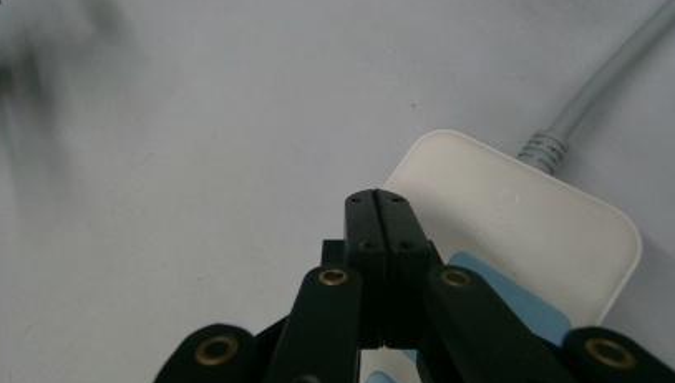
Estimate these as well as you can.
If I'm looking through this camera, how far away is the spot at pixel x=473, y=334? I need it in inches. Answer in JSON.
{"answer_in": 2.1}
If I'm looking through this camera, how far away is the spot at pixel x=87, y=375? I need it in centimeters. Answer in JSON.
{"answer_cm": 17.1}
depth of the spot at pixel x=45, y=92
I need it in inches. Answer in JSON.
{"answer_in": 10.3}
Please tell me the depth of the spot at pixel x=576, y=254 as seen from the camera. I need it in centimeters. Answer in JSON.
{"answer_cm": 9.7}
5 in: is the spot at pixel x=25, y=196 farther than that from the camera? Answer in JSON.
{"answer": true}
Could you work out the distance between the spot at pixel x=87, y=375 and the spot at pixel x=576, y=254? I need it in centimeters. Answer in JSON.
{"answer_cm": 21.2}
